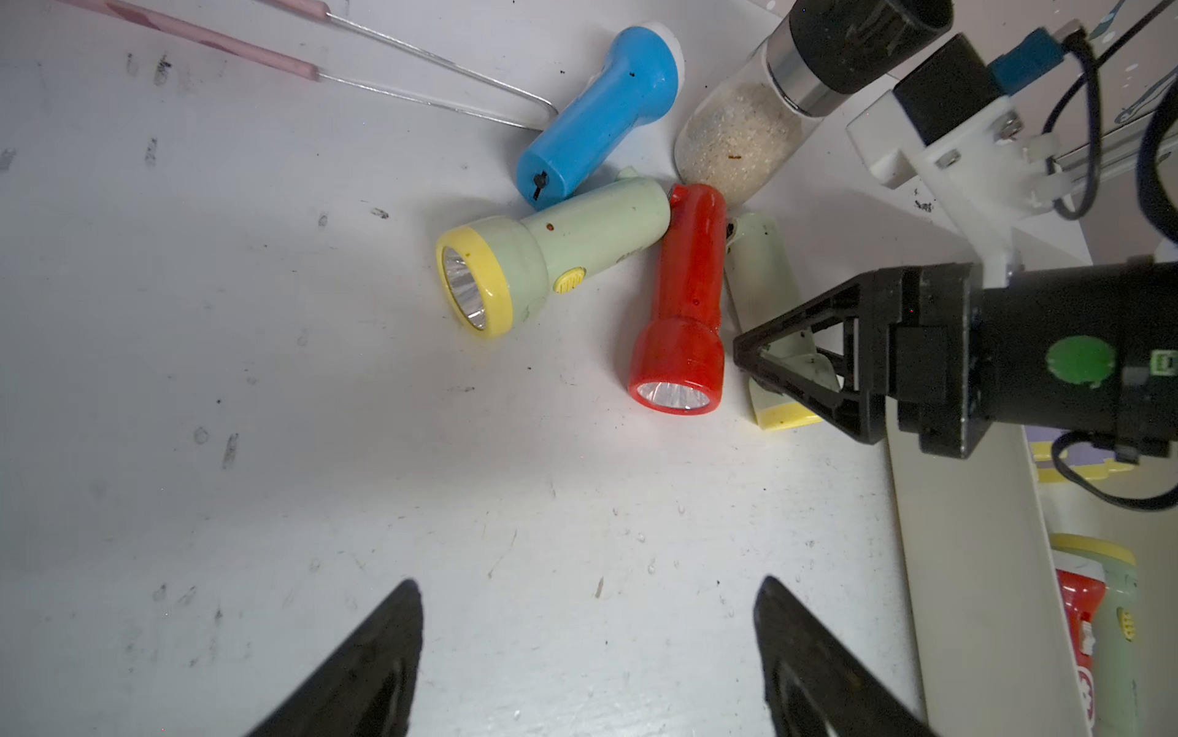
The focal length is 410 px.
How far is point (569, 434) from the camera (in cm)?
20.3
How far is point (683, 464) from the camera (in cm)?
22.3
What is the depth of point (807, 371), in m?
0.218
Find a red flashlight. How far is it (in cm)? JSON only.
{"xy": [677, 364], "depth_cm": 18.8}
